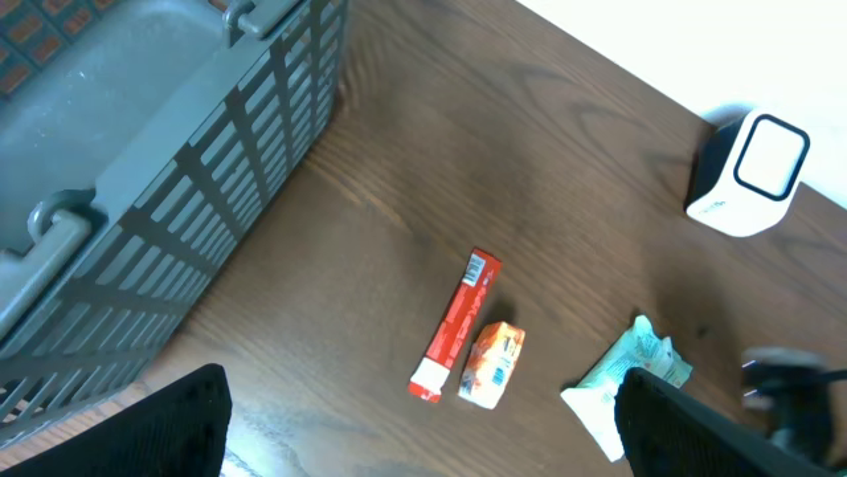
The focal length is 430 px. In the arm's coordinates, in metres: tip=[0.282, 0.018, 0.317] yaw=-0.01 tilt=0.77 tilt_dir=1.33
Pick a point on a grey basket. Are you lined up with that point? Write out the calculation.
Grey basket: at (136, 237)
Spot straight below the gripper: (350, 370)
Offset right in the picture ≈ -0.117 m
Offset up in the picture ≈ 0.064 m
Picture right, in the arm's axes = (cos(yaw), sin(yaw)) = (cos(-0.01), sin(-0.01)) = (1.000, -0.010)
Picture up, in the arm's axes = (-sin(yaw), cos(yaw)) = (0.010, 1.000)
Move = offset right * picture right + offset up * picture up = -0.117 * (1.000, -0.010) + 0.064 * (0.010, 1.000) = (-0.116, 0.065) m
Goal = tip + move = (0.282, 0.018) + (-0.116, 0.065) = (0.166, 0.083) m
Length of the move = sqrt((-0.116)^2 + 0.065^2) = 0.133 m
Lined up (within 0.02 m)? 0.133 >= 0.02, so no
